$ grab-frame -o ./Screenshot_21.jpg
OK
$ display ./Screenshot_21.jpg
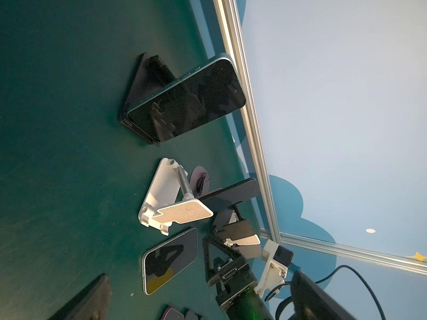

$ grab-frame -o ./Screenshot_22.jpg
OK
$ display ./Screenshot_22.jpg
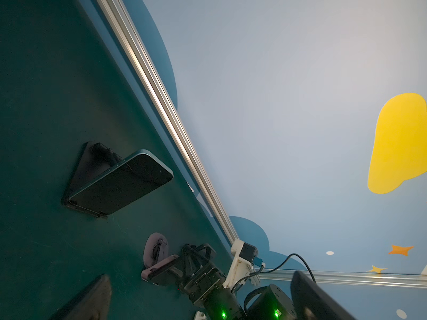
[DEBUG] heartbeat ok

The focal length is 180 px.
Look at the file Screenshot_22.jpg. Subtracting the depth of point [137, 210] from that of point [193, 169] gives 12.1 cm.
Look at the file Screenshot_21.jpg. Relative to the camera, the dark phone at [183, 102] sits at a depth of 21.9 cm.
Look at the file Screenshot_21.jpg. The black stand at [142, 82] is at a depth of 26.7 cm.
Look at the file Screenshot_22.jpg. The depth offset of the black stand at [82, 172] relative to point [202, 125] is -20.1 cm.
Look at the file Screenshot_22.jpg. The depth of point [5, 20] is 24.0 cm.
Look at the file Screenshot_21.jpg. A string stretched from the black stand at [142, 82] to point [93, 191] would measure 15.9 cm.
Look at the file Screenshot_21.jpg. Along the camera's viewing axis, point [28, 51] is 16.5 cm out.
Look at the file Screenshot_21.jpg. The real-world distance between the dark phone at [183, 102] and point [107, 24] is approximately 13.9 cm.
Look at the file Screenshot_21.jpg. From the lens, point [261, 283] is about 27.4 cm away.
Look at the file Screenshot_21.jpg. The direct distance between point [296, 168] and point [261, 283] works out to 39.1 cm.
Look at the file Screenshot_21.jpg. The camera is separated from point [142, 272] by 27.1 cm.
